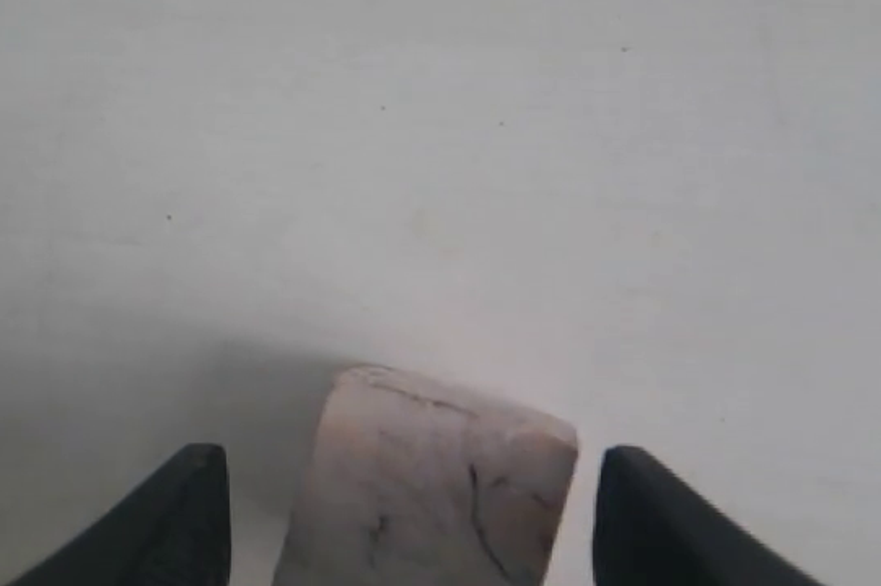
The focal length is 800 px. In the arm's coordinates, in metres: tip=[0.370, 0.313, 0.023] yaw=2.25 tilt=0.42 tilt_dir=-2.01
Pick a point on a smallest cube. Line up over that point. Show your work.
Smallest cube: pixel (427, 523)
Where the gripper would land: (420, 506)
Gap right in the image ≈ 0.001 m
Gap up in the image ≈ -0.002 m
Image right, in the arm's axes = (cos(yaw), sin(yaw)) = (cos(2.25), sin(2.25)) = (-0.628, 0.778)
Image up, in the arm's axes = (-sin(yaw), cos(yaw)) = (-0.778, -0.628)
Move = gap right · image right + gap up · image up = 0.001 · (-0.628, 0.778) + (-0.002) · (-0.778, -0.628) = (0.001, 0.002) m
New position = tip + move = (0.370, 0.313) + (0.001, 0.002) = (0.371, 0.315) m
Length of the move = √(0.001² + 0.002²) = 0.002 m
Lined up to begin with (within 0.02 m)? 0.002 < 0.02, so yes
